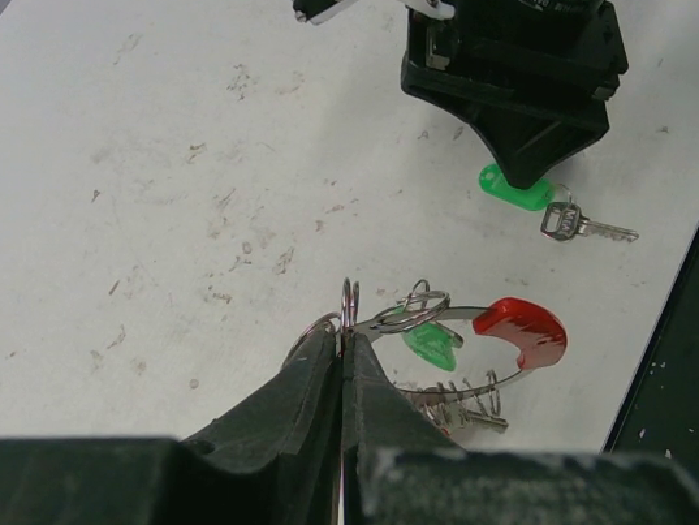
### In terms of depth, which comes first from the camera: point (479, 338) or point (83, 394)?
Point (479, 338)

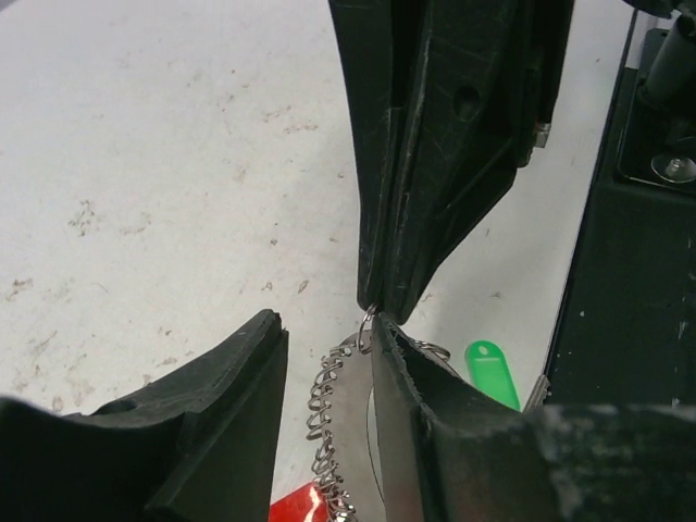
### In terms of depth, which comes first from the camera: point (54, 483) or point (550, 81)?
Point (54, 483)

